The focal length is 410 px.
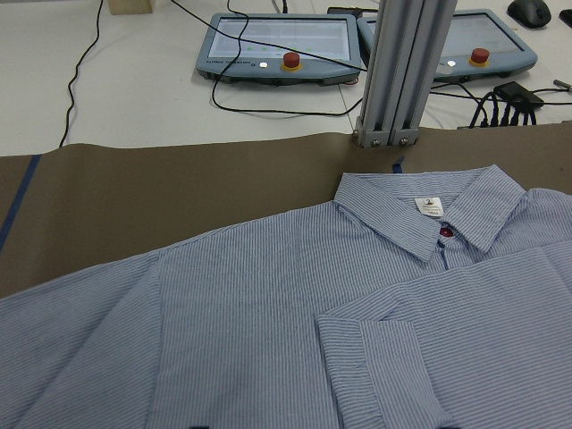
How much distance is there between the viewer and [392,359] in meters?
0.314

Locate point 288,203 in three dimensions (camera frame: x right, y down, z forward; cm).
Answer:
(0.1, -1.0, 42.0)

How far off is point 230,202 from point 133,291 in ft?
0.418

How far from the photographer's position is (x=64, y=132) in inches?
26.00

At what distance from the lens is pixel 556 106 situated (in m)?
0.712

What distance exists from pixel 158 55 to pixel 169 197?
507mm

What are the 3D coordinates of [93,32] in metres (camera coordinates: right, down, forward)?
(-0.411, -0.383, 0.875)

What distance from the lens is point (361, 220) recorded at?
1.305 ft

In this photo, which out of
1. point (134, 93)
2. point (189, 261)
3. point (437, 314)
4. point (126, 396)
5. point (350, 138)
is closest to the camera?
point (126, 396)

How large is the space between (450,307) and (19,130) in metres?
0.685

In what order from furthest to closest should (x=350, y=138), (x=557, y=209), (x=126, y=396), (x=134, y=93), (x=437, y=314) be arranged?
1. (x=134, y=93)
2. (x=350, y=138)
3. (x=557, y=209)
4. (x=437, y=314)
5. (x=126, y=396)

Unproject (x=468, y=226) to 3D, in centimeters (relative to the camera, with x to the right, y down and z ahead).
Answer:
(17.2, 1.3, 39.2)

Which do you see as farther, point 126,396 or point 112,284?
point 112,284

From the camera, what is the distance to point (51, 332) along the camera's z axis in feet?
1.070

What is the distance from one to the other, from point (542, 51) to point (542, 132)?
46.1 centimetres

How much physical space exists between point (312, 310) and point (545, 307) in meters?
0.195

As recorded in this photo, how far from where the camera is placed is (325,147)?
0.474 metres

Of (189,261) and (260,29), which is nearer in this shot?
(189,261)

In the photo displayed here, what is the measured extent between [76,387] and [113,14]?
884mm

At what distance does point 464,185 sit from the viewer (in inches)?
17.08

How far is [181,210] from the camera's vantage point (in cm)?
41.3

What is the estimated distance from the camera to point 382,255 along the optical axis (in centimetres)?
38.0

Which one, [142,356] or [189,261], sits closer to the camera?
[142,356]
